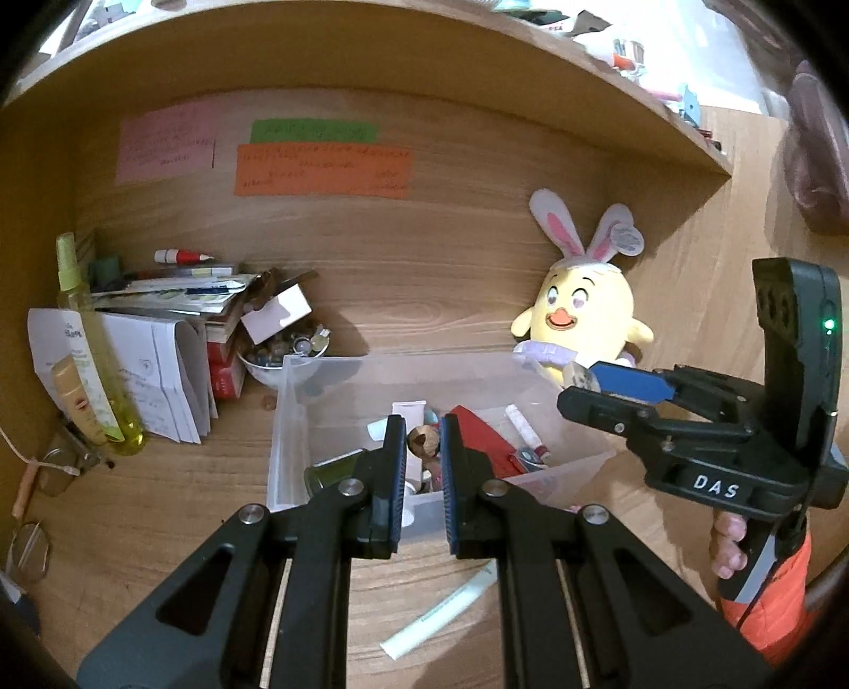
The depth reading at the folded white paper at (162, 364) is 20.8cm.
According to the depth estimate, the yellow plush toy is 36.7cm from the camera.
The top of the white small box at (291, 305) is 11.5cm above the work surface.
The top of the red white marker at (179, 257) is 15.4cm above the work surface.
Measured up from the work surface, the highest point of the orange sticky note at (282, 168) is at 26.3cm.
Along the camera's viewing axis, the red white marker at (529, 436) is 32.0cm out.
